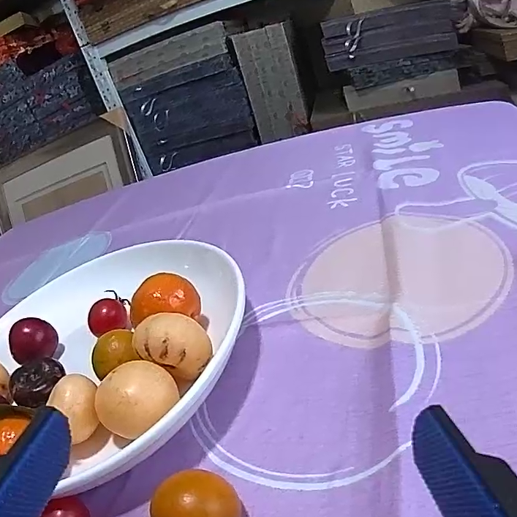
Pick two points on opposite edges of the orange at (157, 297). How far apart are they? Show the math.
Real size ~ 4.4 cm
Edge pixels: (130, 302), (198, 292)
Apparent size = sqrt((198 - 130)**2 + (302 - 292)**2) = 69 px
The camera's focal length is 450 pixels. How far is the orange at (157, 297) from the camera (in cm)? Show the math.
Depth = focal length * real size / apparent size = 450 * 4.4 / 69 = 28.7 cm
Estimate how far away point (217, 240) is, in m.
0.445
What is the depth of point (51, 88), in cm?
141.5
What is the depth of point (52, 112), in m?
1.468
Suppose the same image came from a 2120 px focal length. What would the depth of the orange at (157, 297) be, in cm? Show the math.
Depth = focal length * real size / apparent size = 2120 * 4.4 / 69 = 135.2 cm
